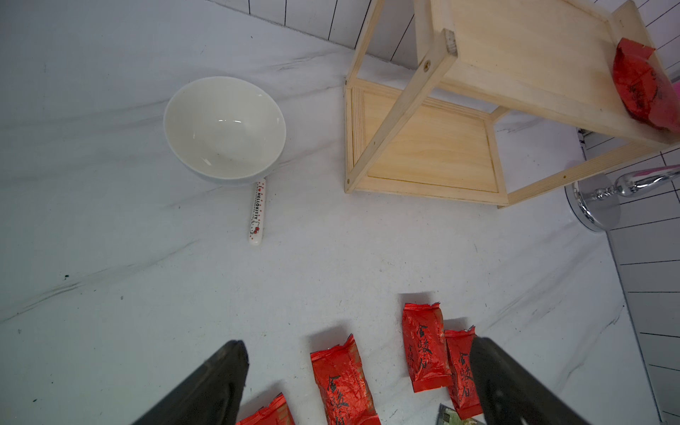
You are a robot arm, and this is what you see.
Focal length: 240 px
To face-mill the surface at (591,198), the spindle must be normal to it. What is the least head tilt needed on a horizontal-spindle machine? 83 deg
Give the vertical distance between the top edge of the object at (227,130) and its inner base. 2in
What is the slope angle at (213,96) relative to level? 62 deg
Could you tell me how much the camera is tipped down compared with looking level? 67 deg
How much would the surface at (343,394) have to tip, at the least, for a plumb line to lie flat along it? 88 deg
